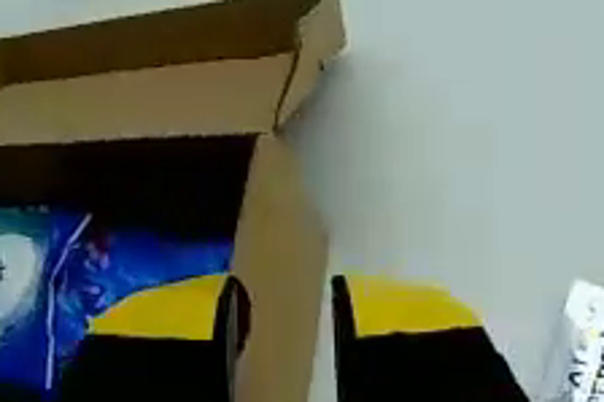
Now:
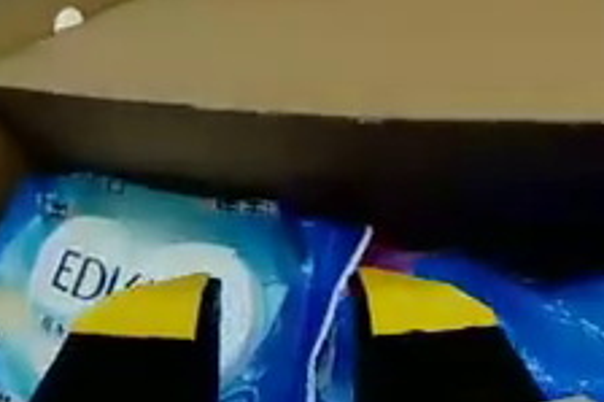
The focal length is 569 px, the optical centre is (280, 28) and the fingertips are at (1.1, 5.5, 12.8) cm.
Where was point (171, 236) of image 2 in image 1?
out of view
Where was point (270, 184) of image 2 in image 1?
[41, 194]
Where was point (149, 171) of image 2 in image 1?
out of view
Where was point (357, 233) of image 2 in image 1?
[83, 216]
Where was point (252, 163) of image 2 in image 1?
[33, 182]
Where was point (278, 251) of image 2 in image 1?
[45, 232]
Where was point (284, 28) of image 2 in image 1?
[60, 106]
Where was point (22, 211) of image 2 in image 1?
out of view
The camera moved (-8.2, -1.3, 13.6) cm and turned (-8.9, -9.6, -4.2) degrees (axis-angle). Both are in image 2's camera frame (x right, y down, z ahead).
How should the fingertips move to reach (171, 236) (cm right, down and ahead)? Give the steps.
Same point in image 1: out of view, so can't triangulate
Depth by eye ≈ 18.9 cm
Right of the camera ≈ -3.9 cm
Down from the camera ≈ 7.4 cm
From the fingertips = (right, down, depth) - fingertips = (-3.9, 7.4, 18.9) - (1.1, 5.5, 12.8) = (-5.0, 1.9, 6.1) cm
Between the fingers? no
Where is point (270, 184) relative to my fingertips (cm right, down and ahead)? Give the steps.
Same point in image 1: (41, 194)
Lens distortion: too large to triangulate
Depth by eye ≈ 17.1 cm
Right of the camera = (x - centre x) × depth / focal length = (270 - 280) × 17.1 / 569 = -0.3 cm
Down from the camera = (y - centre y) × depth / focal length = (184 - 28) × 17.1 / 569 = 4.7 cm
From the fingertips = (right, down, depth) - fingertips = (-0.3, 4.7, 17.1) - (1.1, 5.5, 12.8) = (-1.4, -0.8, 4.3) cm
Between the fingers? no
